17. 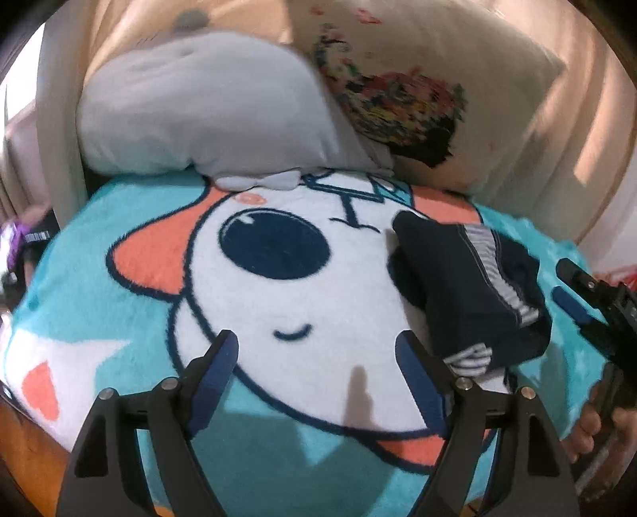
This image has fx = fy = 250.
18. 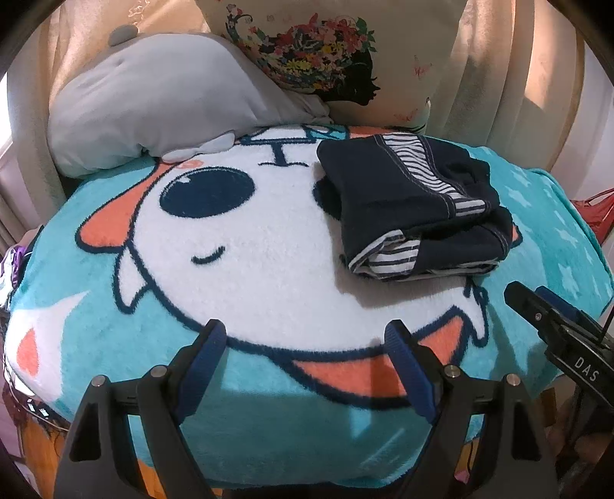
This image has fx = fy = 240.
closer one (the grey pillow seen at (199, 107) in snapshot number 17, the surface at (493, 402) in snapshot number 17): surface at (493, 402) in snapshot number 17
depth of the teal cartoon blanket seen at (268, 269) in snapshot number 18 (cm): 15
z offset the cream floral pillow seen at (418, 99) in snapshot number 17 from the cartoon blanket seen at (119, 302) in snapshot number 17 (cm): 7
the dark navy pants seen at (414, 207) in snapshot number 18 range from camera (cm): 12
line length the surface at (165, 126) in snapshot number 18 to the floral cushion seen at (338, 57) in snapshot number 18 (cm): 23
